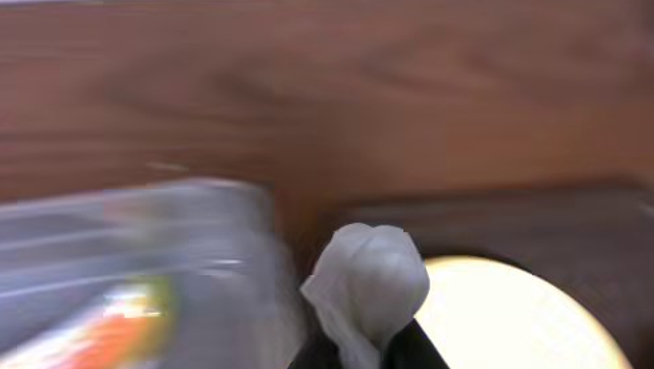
(1) How much distance separates the camera from the orange-green snack wrapper seen at (85,342)? In inches, please.
Solution: 10 in.
(2) How much distance separates the camera from the crumpled white paper wad seen at (367,283)? In inches, please.
Solution: 3 in.
(3) How much distance separates the camera from the spot at (578,97)? In inches, please.
Solution: 14 in.
